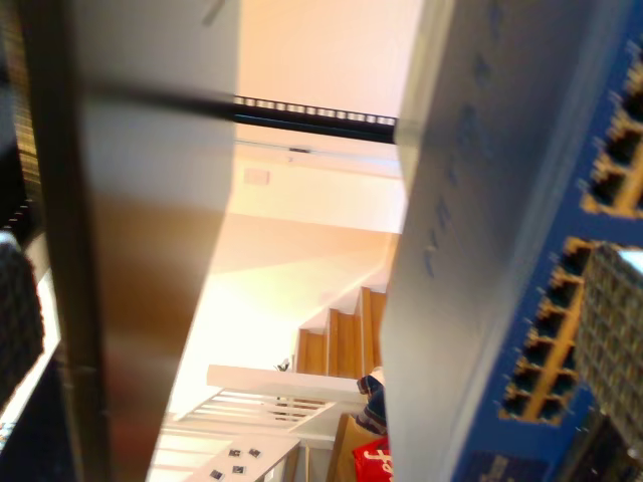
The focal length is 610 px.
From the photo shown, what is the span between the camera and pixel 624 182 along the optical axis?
0.193m

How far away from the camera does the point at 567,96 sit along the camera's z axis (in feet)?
0.638

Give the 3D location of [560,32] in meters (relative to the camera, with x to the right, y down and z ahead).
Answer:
(0.077, -0.068, 0.204)

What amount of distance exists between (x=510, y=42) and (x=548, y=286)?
107 millimetres

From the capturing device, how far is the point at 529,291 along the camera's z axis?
0.717ft

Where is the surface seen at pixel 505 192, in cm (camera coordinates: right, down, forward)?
(7.0, -1.8, 24.2)

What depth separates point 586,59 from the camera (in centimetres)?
18.4

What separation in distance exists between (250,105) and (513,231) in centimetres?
78.3

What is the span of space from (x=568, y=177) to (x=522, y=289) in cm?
4.5

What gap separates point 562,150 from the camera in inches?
7.69

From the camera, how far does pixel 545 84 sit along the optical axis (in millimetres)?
214

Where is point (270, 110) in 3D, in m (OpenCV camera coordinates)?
(-0.091, -0.202, 0.964)

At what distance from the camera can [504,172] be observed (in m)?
0.246

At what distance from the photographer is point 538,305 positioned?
0.221 meters

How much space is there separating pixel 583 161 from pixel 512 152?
0.049 meters

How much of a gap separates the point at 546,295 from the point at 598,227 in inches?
1.22

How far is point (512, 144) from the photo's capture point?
0.240 meters

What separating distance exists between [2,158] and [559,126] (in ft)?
1.907
